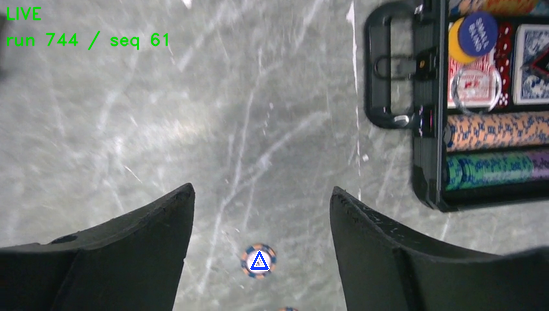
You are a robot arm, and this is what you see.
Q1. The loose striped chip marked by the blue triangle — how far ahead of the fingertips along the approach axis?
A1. 3.0 cm

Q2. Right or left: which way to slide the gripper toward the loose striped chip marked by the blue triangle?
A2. Left

